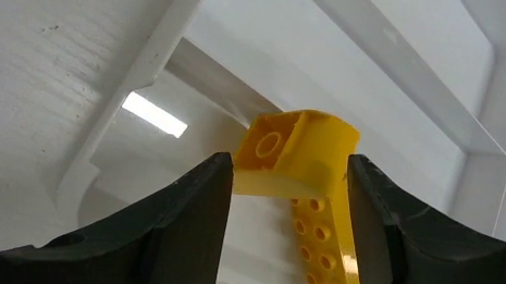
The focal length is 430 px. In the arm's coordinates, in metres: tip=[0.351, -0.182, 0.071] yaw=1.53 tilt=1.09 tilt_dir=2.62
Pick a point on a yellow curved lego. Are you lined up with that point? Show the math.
Yellow curved lego: at (293, 157)
Going straight down, the gripper lands at: (283, 159)
Gap right in the image ≈ 0.003 m
Gap up in the image ≈ 0.000 m
Image right, in the arm's axes = (cos(yaw), sin(yaw)) = (cos(1.53), sin(1.53)) = (0.041, 0.999)
Image up, in the arm's axes = (-sin(yaw), cos(yaw)) = (-0.999, 0.041)
Move = gap right × image right + gap up × image up = 0.003 × (0.041, 0.999) + 0.000 × (-0.999, 0.041) = (0.000, 0.003) m
Target = tip + move = (0.351, -0.182) + (0.000, 0.003) = (0.351, -0.179) m
Distance to move = √(0.000² + 0.003²) = 0.003 m
Lined up (within 0.02 m)? 0.003 < 0.02, so yes
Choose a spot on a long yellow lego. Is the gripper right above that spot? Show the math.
Long yellow lego: at (321, 244)
Going straight down, the gripper lands at: (283, 159)
Gap right in the image ≈ 0.052 m
Gap up in the image ≈ -0.049 m
Image right, in the arm's axes = (cos(yaw), sin(yaw)) = (cos(1.53), sin(1.53)) = (0.041, 0.999)
Image up, in the arm's axes = (-sin(yaw), cos(yaw)) = (-0.999, 0.041)
Move = gap right × image right + gap up × image up = 0.052 × (0.041, 0.999) + (-0.049) × (-0.999, 0.041) = (0.051, 0.050) m
Target = tip + move = (0.351, -0.182) + (0.051, 0.050) = (0.402, -0.132) m
Distance to move = √(0.051² + 0.050²) = 0.071 m
Lined up (within 0.02 m)? 0.071 ≥ 0.02, so no
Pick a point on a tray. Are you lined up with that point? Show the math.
Tray: at (374, 31)
Going straight down, the gripper lands at: (283, 159)
Gap right in the image ≈ 0.094 m
Gap up in the image ≈ 0.065 m
Image right, in the arm's axes = (cos(yaw), sin(yaw)) = (cos(1.53), sin(1.53)) = (0.041, 0.999)
Image up, in the arm's axes = (-sin(yaw), cos(yaw)) = (-0.999, 0.041)
Move = gap right × image right + gap up × image up = 0.094 × (0.041, 0.999) + 0.065 × (-0.999, 0.041) = (-0.061, 0.097) m
Target = tip + move = (0.351, -0.182) + (-0.061, 0.097) = (0.290, -0.085) m
Distance to move = √((-0.061)² + 0.097²) = 0.115 m
Lined up (within 0.02 m)? 0.115 ≥ 0.02, so no
